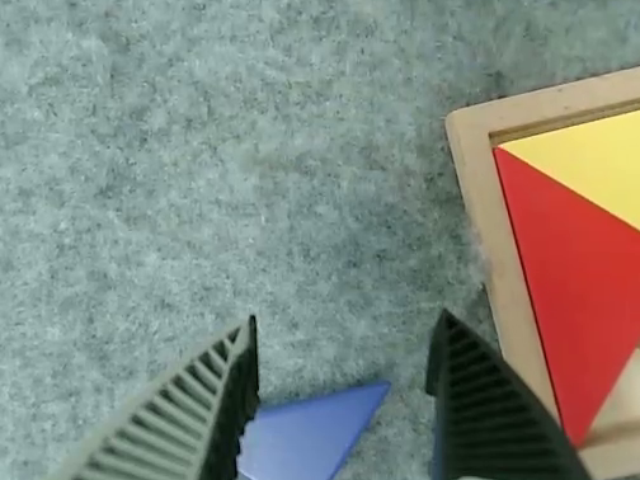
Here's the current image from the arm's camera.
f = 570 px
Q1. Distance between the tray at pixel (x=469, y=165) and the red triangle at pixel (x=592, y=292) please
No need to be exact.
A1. roughly 55 mm

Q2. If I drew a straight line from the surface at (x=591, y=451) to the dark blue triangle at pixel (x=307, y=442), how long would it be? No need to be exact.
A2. roughly 88 mm

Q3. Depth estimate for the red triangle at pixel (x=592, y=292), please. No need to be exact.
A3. roughly 178 mm

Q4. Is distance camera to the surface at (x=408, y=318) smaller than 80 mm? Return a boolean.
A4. false

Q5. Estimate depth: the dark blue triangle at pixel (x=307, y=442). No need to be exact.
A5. roughly 178 mm

